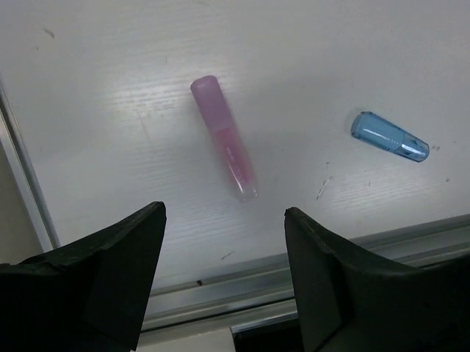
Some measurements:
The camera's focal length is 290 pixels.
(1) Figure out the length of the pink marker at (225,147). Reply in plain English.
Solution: Probably 12 centimeters.
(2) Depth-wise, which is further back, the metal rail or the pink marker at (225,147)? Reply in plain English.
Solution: My answer is the metal rail.
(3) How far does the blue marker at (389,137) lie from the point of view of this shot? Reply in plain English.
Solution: Close to 27 centimeters.
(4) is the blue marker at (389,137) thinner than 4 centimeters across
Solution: Yes.
